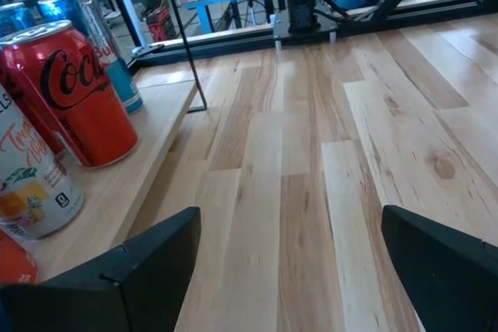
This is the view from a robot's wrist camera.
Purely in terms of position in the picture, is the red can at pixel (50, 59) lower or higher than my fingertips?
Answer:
In the picture, the red can at pixel (50, 59) appears higher than the fingertips.
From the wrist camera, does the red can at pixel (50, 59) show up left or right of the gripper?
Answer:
Easy: left.
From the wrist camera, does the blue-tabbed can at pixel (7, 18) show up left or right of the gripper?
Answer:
Easy: left.
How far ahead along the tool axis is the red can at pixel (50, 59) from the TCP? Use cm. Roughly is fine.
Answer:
Close to 14 centimetres.
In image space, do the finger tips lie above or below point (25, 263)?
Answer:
In the image, the finger tips are above point (25, 263).
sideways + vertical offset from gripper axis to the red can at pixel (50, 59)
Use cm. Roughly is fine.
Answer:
The alignment correction needed for the red can at pixel (50, 59) in the gripper's frame is 18 centimetres to the left and 6 centimetres up.
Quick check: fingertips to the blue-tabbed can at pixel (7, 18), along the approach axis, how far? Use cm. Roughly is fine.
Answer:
23 centimetres in the pointing direction.
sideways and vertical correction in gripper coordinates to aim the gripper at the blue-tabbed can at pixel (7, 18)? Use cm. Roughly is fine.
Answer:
Shift 27 centimetres to the left and 9 centimetres up.
